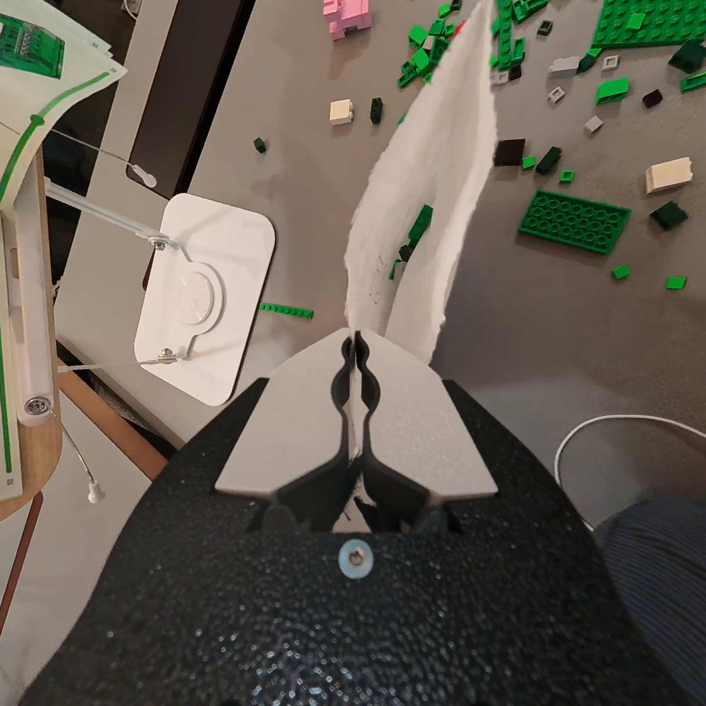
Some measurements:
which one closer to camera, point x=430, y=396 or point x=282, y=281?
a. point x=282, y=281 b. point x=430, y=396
b. point x=430, y=396
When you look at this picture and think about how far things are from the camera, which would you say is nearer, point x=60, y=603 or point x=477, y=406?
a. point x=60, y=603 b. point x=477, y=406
b. point x=477, y=406
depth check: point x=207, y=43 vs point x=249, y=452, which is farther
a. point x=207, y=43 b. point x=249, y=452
a. point x=207, y=43
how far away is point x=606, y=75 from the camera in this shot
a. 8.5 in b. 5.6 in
a. 8.5 in
